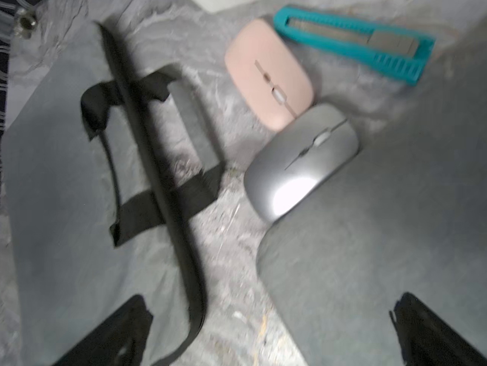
Side to side, the width of the pink mouse is about 5.5 centimeters.
From one end to the other, the pink mouse is roughly 9.2 centimeters.
From the pink mouse at (268,72) to the teal cutter at (353,42) it is 7.2 centimeters.
